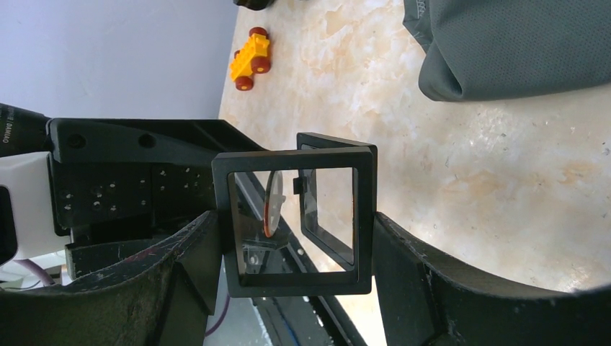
Query: Depth check: which is nearer the camera, point (x=452, y=183) or point (x=177, y=156)?
Result: point (x=177, y=156)
Query: Compute the depth of point (x=195, y=192) in camera coordinates. [centimeters]
Result: 22.5
Query: In three-dimensional space, how far apart are point (x=351, y=260) and point (x=404, y=43)? [centimeters]
Result: 18.8
Query: depth from camera for point (x=351, y=260)
[centimeters]
Result: 14.8
Query: the camera and point (x=404, y=43) less than 10 cm apart?
Result: nope
Query: Judging from the image, how far is point (x=177, y=156) from point (x=118, y=99)? [centimeters]
Result: 55.0
Query: From where this photo was taken, how far away is point (x=118, y=99)? [centimeters]
Result: 61.3
Query: How far does point (x=174, y=42) lie from the point of view of this shot? [centimeters]
Result: 60.9
